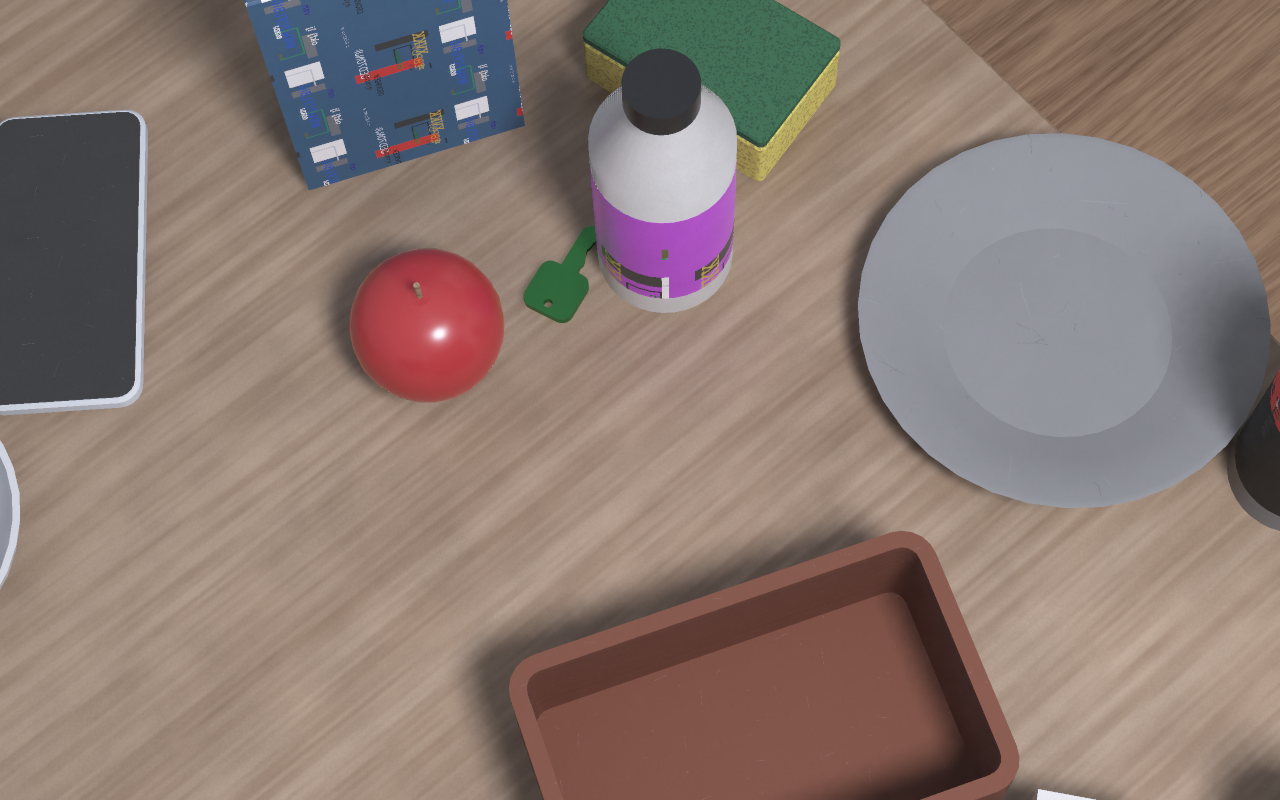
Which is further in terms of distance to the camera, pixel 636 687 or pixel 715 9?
pixel 715 9

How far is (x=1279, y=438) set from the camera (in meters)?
0.86

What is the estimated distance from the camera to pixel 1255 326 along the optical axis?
37.01 inches

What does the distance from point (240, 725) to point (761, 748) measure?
0.21 metres

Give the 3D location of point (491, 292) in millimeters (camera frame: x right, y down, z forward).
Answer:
(-61, -44, 928)

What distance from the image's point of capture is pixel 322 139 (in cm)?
95.9

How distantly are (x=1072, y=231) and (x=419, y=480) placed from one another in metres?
0.30

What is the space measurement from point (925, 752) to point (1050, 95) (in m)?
0.99

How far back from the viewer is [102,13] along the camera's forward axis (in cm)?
103.1

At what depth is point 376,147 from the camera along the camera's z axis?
979 mm

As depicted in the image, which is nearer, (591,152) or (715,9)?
(591,152)

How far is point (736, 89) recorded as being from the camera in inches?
38.03

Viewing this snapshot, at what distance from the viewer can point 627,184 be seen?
874 mm

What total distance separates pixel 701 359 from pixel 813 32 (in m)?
0.15

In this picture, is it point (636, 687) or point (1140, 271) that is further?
point (1140, 271)

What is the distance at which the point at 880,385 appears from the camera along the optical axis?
3.058 feet

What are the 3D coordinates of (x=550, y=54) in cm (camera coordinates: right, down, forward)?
(-4.0, -15.6, 101.8)
